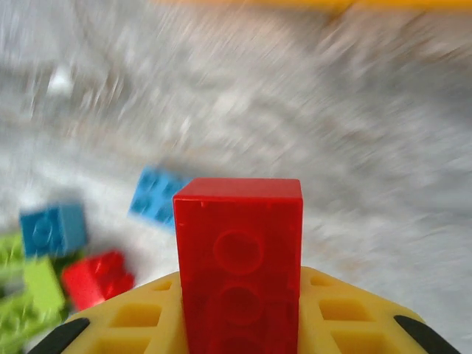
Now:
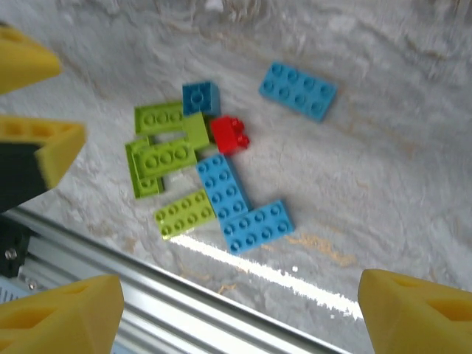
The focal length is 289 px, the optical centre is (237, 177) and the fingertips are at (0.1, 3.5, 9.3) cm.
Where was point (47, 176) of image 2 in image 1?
out of view
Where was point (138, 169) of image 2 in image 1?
out of view
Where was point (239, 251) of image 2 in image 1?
out of view
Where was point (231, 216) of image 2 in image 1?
out of view
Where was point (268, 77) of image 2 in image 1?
[139, 194]
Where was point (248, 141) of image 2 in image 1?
[133, 278]
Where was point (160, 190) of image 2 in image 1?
out of view
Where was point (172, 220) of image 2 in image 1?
out of view
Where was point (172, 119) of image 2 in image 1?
[19, 257]
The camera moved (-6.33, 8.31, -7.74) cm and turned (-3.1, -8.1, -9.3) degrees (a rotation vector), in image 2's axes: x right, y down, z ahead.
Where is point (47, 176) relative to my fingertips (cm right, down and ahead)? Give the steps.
In image 1: out of view, so can't triangulate
Estimated depth ~ 16.1 cm
Right of the camera = (x - centre x) * depth / focal length = (47 - 237) * 16.1 / 289 = -10.6 cm
Down from the camera = (y - centre y) * depth / focal length = (176 - 177) * 16.1 / 289 = -0.1 cm
Offset = (right, down, depth) - fingertips = (-10.6, -0.1, 16.1) - (0.1, 3.5, 9.3) = (-10.7, -3.6, 6.8) cm
If I closed now, would that point be between the fingertips? no
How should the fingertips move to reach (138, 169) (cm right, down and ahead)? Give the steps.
In image 1: out of view, so can't triangulate
Estimated depth ~ 30.1 cm
Right of the camera = (x - centre x) * depth / focal length = (138 - 237) * 30.1 / 289 = -10.3 cm
Down from the camera = (y - centre y) * depth / focal length = (169 - 177) * 30.1 / 289 = -0.8 cm
Offset = (right, down, depth) - fingertips = (-10.3, -0.8, 30.1) - (0.1, 3.5, 9.3) = (-10.4, -4.3, 20.8) cm
If I closed now, would that point be between the fingertips? no
